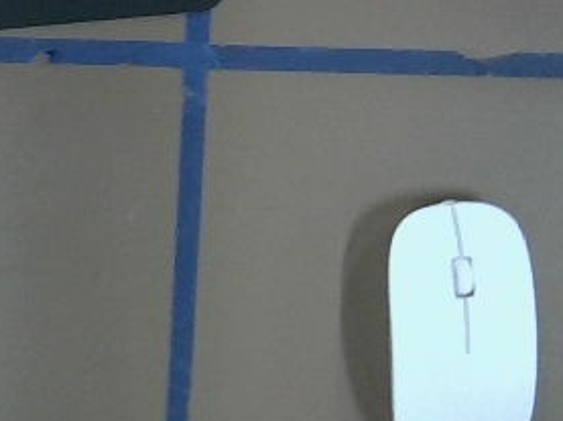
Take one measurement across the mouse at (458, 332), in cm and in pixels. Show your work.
Physical size ≈ 5.7 cm
Endpoints: (391, 332), (535, 332)
Size in the image = 535 - 391 = 144 px
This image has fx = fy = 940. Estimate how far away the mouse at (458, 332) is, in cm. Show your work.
Distance from the camera = focal length × physical size / size in the image = 940 × 5.7 / 144 = 37.2 cm
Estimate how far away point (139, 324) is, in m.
0.393
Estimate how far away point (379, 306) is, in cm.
39.3
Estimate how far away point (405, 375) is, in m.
0.373
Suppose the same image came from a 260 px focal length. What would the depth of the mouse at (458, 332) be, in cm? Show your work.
Distance from the camera = focal length × physical size / size in the image = 260 × 5.7 / 144 = 10.3 cm
